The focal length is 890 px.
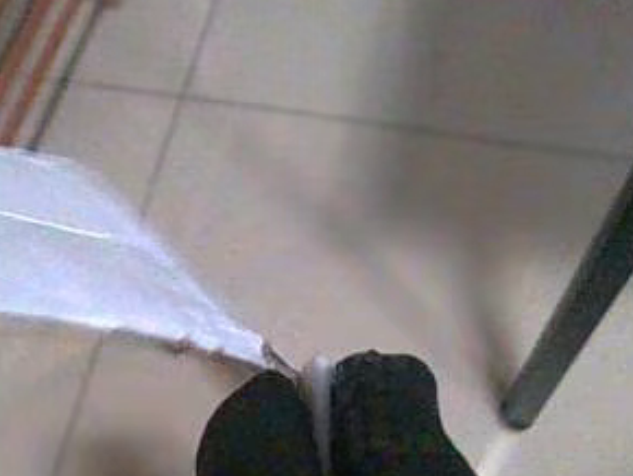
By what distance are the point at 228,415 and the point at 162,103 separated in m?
0.849

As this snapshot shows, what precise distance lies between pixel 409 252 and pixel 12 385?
375 millimetres

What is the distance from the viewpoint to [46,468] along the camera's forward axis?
728mm

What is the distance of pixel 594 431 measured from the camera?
2.406ft

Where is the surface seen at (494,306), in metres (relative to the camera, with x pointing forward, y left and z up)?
(0.787, -0.154, -0.062)

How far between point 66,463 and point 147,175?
0.951 feet

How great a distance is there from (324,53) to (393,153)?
0.137 metres

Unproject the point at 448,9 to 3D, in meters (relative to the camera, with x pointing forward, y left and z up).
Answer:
(0.942, -0.131, 0.227)

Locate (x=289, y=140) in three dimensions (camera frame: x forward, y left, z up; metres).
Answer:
(0.880, 0.028, 0.092)

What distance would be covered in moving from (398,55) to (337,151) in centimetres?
12.5

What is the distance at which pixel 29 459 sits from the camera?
0.731m

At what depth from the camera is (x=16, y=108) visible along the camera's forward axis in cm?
86.0

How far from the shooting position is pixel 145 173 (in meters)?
0.867

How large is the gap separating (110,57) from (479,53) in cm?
37.3

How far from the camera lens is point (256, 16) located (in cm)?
95.2

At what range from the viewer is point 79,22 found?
95.7cm

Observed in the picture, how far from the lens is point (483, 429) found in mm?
734

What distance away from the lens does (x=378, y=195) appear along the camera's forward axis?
2.782 feet
